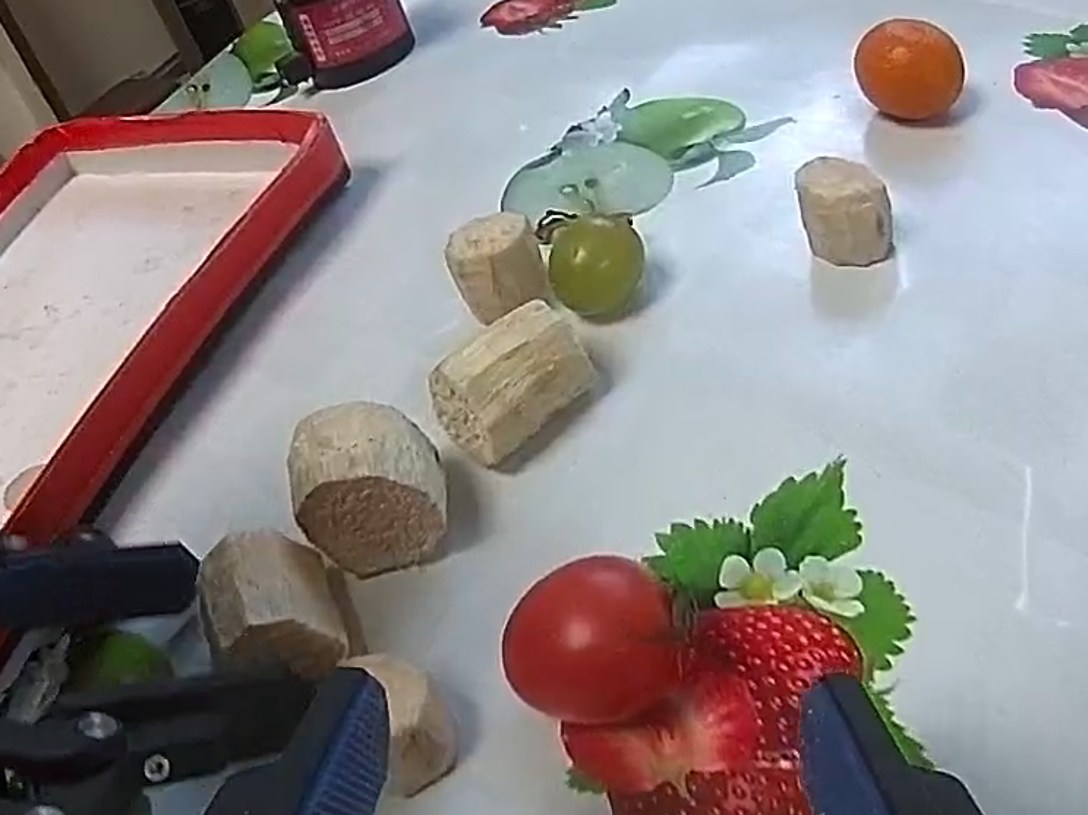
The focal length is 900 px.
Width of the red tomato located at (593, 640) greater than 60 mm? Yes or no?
no
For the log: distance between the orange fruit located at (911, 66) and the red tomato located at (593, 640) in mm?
209
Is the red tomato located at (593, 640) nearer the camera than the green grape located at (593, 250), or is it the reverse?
red tomato
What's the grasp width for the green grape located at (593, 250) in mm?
26
